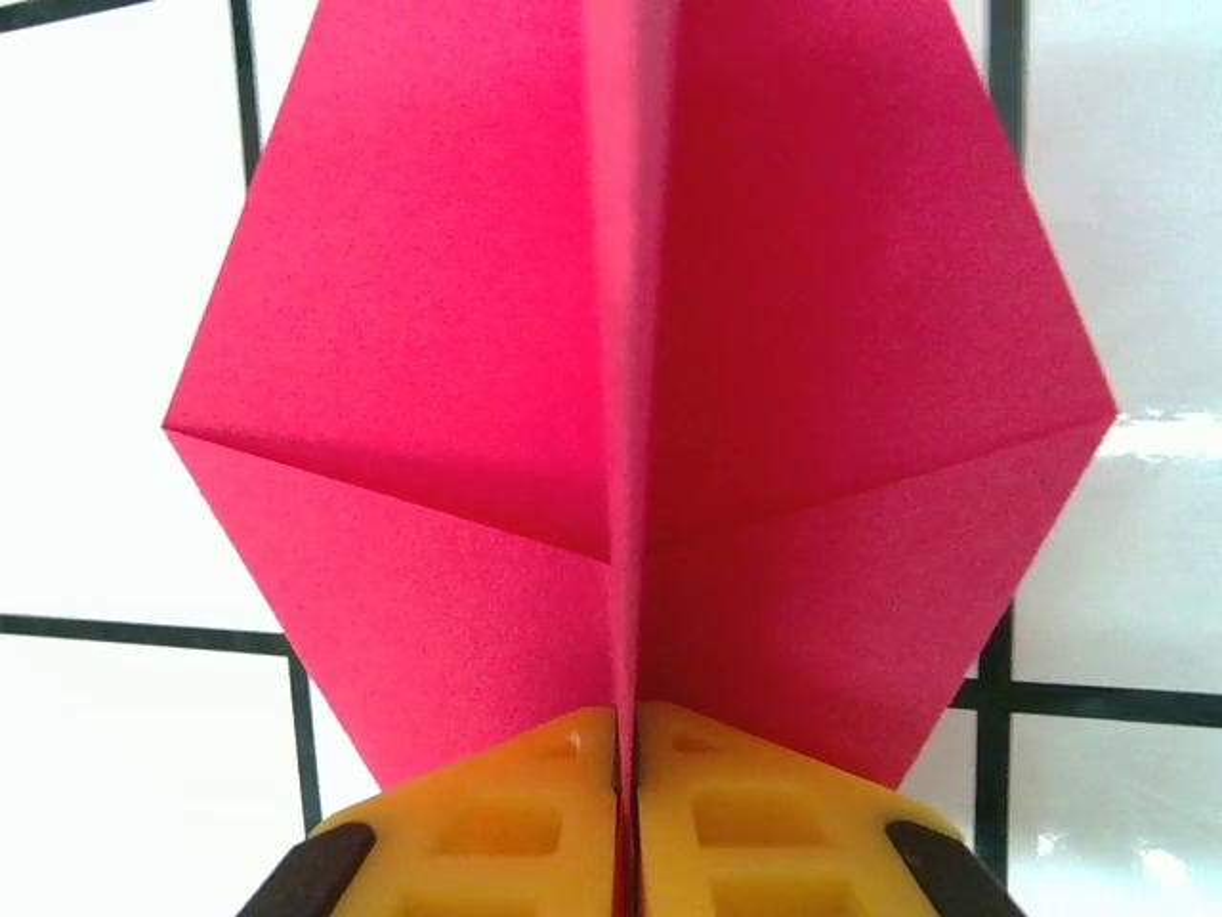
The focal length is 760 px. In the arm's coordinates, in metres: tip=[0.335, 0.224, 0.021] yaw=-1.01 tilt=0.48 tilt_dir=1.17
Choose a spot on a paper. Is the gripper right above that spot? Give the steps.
Paper: at (440, 383)
Where the gripper would land: (649, 710)
Offset right in the image ≈ -0.016 m
Offset up in the image ≈ 0.044 m
Image right, in the arm's axes = (cos(yaw), sin(yaw)) = (cos(-1.01), sin(-1.01)) = (0.532, -0.847)
Image up, in the arm's axes = (-sin(yaw), cos(yaw)) = (0.847, 0.532)
Move = offset right × image right + offset up × image up = -0.016 × (0.532, -0.847) + 0.044 × (0.847, 0.532) = (0.029, 0.037) m
New position = tip + move = (0.335, 0.224) + (0.029, 0.037) = (0.364, 0.261) m
Length of the move = √(0.029² + 0.037²) = 0.047 m
Lined up (within 0.02 m)? 0.047 ≥ 0.02, so no
